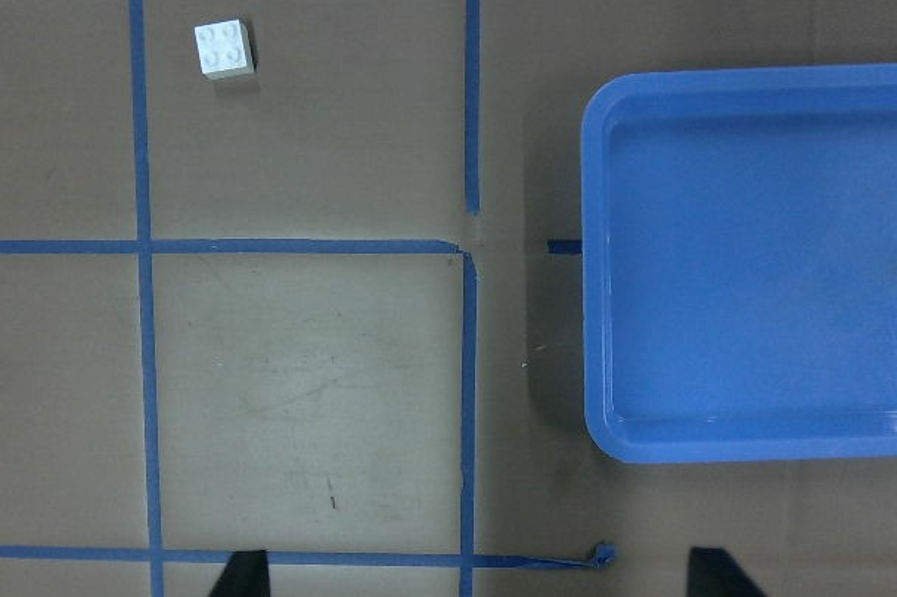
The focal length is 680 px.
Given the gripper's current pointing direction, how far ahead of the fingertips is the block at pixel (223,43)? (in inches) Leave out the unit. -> 13.6
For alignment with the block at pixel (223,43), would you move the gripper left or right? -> left
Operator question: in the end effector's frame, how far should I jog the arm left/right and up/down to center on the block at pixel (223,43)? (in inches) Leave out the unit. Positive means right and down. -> (-6.2, -8.3)
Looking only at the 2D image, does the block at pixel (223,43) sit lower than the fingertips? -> no
